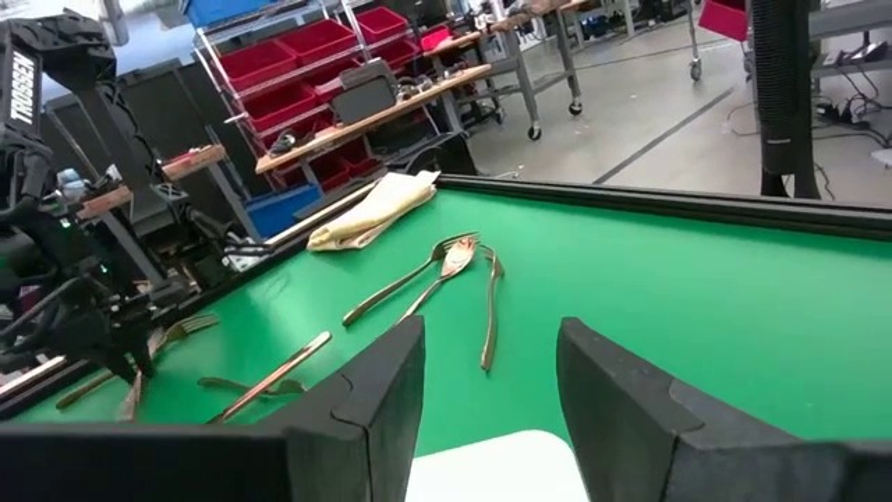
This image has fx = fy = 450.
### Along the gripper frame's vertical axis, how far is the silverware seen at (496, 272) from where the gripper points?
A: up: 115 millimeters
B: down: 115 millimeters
B

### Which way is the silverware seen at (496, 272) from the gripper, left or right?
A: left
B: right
B

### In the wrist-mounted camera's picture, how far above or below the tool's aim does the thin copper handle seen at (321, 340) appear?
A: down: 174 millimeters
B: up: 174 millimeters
A

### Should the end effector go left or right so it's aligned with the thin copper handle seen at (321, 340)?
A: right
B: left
B

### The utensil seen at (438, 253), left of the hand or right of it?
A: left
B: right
A

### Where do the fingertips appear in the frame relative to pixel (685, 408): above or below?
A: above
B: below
A

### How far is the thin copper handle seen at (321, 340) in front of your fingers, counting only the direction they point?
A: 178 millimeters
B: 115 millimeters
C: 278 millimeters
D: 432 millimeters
C

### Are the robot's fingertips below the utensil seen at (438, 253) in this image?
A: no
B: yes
B

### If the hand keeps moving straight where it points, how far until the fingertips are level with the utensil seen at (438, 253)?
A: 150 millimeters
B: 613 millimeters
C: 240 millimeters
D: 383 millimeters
D

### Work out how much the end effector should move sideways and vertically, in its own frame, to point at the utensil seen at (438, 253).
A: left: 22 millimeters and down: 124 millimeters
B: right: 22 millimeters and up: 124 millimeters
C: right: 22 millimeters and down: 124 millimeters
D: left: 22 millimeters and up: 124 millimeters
A

